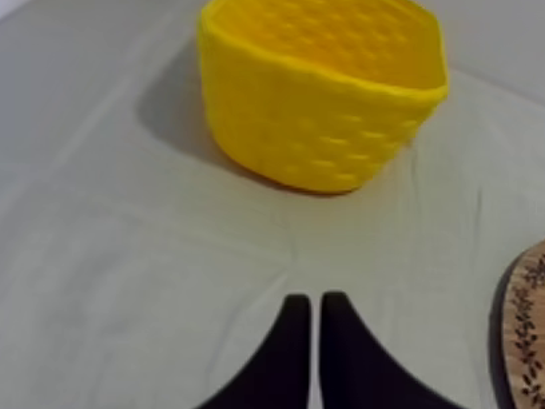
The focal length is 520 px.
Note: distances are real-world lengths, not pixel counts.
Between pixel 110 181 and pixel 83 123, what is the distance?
3.20 inches

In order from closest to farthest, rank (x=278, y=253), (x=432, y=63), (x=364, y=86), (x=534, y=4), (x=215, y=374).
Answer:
(x=215, y=374)
(x=364, y=86)
(x=278, y=253)
(x=432, y=63)
(x=534, y=4)

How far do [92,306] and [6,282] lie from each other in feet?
0.214

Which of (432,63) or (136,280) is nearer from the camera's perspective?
(136,280)

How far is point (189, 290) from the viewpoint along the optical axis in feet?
1.104

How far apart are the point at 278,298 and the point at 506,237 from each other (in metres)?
0.233

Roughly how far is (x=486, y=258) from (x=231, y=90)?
252mm

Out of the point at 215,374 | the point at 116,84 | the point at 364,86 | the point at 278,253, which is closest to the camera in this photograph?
the point at 215,374

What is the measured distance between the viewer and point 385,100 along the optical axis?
1.104 ft

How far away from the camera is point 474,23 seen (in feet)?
2.075

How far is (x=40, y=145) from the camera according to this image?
16.13 inches

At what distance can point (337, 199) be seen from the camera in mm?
431

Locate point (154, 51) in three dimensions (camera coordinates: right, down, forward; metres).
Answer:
(-0.133, -0.170, 0.548)

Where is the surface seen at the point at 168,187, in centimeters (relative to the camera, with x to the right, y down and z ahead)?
(-8.2, -1.3, 40.4)

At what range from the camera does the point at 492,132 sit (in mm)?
576

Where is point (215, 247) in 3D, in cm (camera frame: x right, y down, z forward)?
(-4.1, 3.1, 36.8)

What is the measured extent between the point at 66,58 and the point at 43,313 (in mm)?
317

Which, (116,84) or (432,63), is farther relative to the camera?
(116,84)

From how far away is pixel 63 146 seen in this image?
41.5 cm

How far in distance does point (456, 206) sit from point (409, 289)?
0.406 ft

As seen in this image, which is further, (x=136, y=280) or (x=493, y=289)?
(x=493, y=289)

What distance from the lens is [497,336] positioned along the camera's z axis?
0.352 meters

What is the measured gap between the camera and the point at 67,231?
1.153ft
